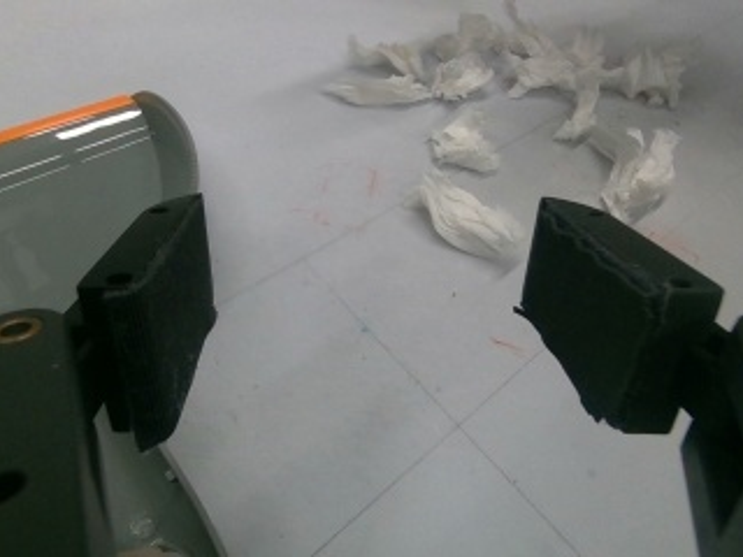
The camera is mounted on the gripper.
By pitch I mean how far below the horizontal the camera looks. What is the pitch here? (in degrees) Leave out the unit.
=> 52
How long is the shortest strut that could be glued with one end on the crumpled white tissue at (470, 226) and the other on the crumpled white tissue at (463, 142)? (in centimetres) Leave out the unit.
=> 2.6
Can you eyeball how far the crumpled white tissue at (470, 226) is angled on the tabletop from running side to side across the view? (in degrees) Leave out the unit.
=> 31
